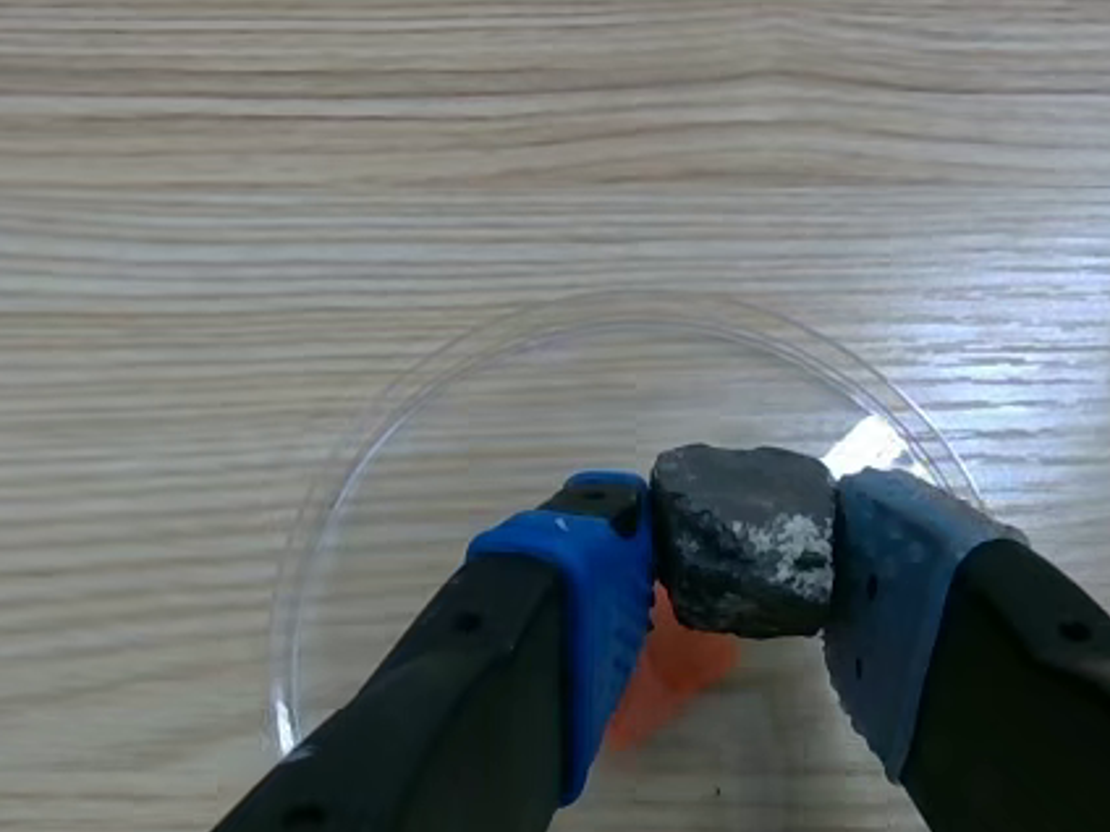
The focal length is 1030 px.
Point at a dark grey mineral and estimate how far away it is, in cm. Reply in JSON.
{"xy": [742, 540], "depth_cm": 12.6}
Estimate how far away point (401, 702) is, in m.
0.089
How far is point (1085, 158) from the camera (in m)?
0.155
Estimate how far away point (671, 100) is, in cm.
15.6
